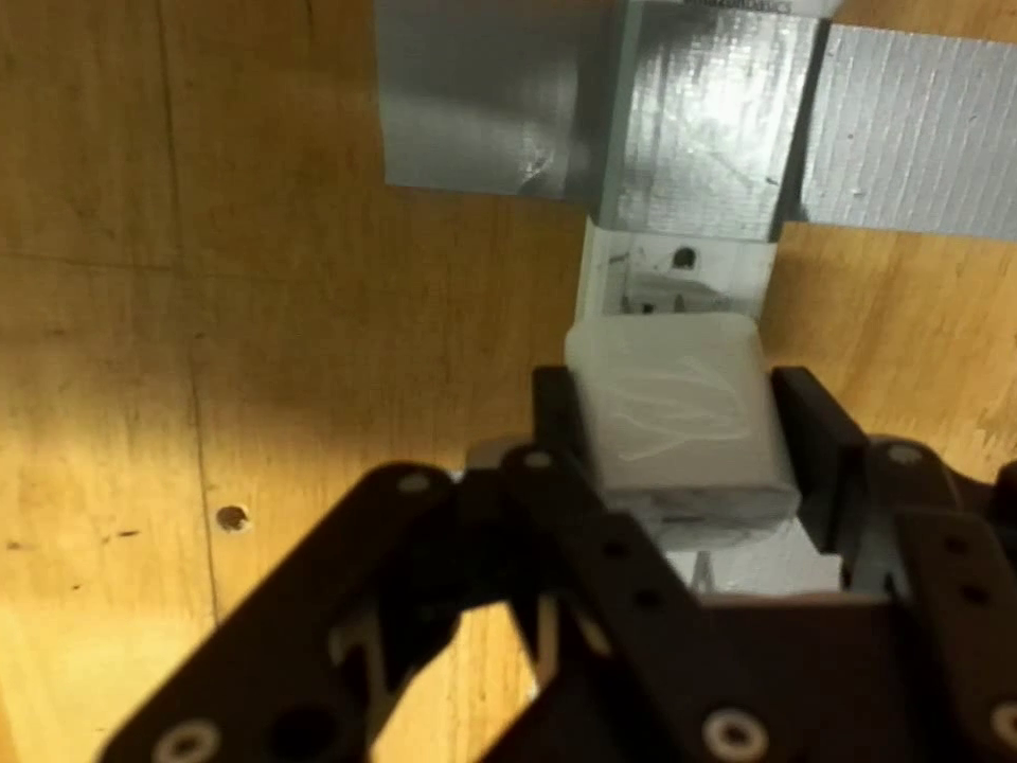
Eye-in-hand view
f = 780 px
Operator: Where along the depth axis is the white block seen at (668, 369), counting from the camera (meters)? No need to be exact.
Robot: about 0.16 meters
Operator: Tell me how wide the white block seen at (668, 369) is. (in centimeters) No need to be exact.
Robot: about 4 centimeters
